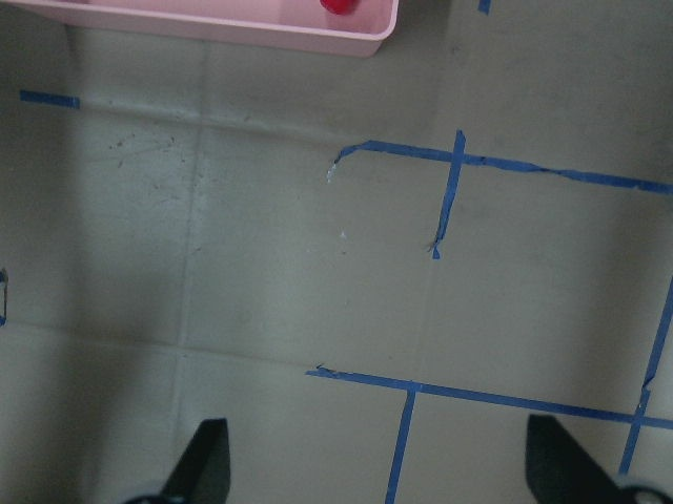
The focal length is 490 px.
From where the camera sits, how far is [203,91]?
470mm

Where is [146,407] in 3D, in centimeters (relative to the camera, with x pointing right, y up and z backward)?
(-20.7, -16.9, -52.8)

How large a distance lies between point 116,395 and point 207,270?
17.5 centimetres

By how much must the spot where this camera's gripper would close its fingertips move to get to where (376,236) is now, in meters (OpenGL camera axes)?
(0.026, 0.073, -0.328)

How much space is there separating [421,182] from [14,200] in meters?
0.410

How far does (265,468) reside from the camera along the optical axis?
0.535m

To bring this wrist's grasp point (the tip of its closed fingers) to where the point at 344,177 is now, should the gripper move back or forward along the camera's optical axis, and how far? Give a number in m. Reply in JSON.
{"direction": "forward", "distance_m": 0.319}

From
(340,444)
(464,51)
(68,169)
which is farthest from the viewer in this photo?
(340,444)

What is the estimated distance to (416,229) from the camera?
486 millimetres

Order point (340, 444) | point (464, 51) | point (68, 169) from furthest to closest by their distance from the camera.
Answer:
point (340, 444) > point (68, 169) > point (464, 51)

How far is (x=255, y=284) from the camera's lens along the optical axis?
19.71 inches

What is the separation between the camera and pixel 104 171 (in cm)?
48.6

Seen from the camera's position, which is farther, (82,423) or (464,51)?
(82,423)

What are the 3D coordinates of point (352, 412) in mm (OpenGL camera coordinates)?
(15, -171, -521)

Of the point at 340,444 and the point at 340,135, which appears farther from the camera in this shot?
the point at 340,444

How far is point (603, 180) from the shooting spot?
47.2 cm

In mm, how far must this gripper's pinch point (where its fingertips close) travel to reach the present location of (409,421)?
386

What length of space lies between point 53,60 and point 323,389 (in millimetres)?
423

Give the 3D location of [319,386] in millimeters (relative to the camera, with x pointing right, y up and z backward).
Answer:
(-21, -143, -517)

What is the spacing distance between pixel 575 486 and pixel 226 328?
17.02 inches

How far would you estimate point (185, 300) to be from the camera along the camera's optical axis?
0.506m

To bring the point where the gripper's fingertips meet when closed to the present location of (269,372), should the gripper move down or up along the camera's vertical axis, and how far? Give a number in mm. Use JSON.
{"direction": "down", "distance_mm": 69}

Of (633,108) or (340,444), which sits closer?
(633,108)

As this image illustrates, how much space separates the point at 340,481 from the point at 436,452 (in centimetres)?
11.0

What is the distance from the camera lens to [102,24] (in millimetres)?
433

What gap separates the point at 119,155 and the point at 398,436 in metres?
0.407

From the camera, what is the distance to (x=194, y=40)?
46.3cm
